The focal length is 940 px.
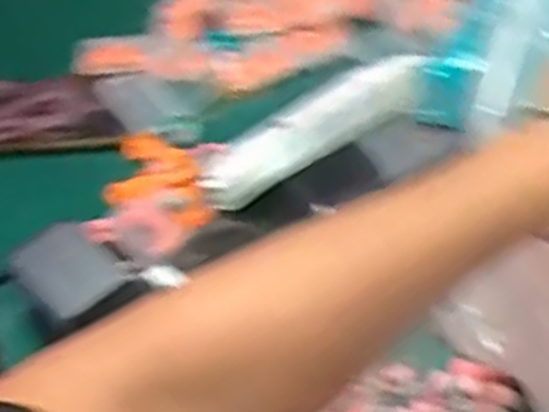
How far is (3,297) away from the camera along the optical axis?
69.2cm

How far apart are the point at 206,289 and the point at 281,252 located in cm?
3.1

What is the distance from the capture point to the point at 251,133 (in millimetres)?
733

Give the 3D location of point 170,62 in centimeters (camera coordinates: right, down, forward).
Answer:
(-8.0, -11.3, 76.9)

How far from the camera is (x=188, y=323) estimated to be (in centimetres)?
33.8

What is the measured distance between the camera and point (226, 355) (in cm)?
33.9

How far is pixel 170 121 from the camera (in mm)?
762

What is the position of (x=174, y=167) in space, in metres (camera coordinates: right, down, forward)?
(-0.071, -0.027, 0.709)

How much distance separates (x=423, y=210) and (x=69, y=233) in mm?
360

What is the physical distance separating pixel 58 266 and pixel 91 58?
194 millimetres

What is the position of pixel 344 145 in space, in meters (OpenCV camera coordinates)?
(0.048, -0.041, 0.643)

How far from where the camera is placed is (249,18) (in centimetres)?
77.3

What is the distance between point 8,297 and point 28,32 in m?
0.42

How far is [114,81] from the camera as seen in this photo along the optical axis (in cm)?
77.5

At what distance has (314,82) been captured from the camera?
0.74 meters

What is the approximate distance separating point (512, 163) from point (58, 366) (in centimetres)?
18.5

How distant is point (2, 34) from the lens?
101.7 cm
